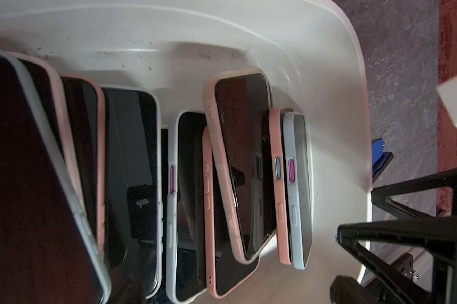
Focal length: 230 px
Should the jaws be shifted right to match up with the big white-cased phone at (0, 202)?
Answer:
no
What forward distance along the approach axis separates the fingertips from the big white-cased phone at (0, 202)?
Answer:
3.9 centimeters
